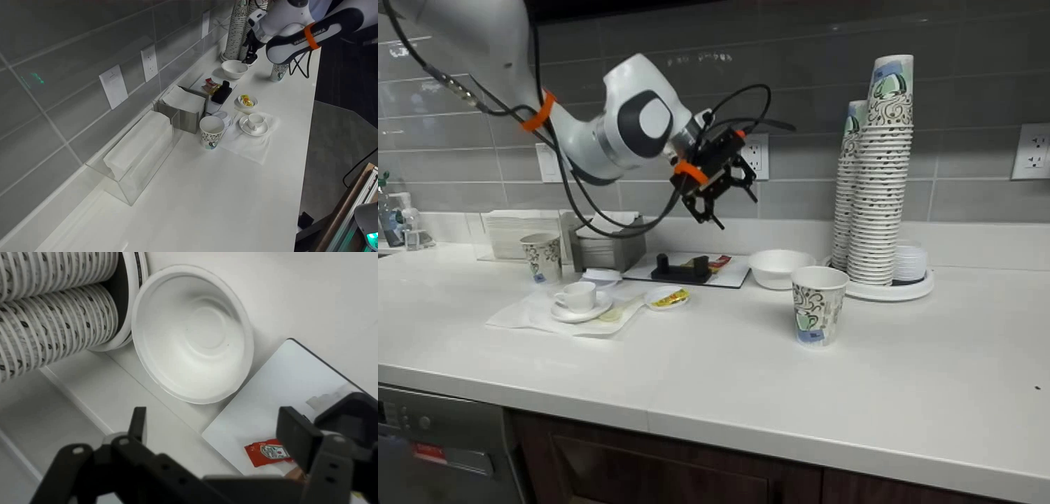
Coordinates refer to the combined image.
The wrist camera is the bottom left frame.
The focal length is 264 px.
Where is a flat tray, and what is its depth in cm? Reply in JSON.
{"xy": [266, 396], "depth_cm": 31.5}
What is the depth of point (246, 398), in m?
0.333
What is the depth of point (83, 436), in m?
0.378
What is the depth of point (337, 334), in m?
0.246
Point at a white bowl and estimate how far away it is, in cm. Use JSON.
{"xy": [191, 334], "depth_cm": 34.2}
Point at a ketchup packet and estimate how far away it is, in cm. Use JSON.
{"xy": [268, 451], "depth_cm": 34.2}
